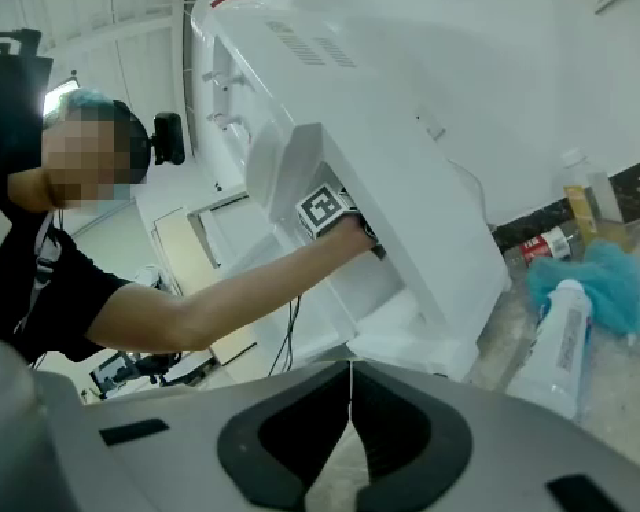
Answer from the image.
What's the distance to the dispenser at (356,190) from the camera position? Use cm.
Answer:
Maybe 25.9 cm.
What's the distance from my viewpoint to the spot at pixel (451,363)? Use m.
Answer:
Maybe 0.214 m.
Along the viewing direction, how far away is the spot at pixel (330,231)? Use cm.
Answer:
Estimated at 31.6 cm.
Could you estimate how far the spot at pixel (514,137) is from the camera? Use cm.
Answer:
27.2 cm.
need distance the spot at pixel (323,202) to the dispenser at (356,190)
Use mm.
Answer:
Approximately 75 mm.
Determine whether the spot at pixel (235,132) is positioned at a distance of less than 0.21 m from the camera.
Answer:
No
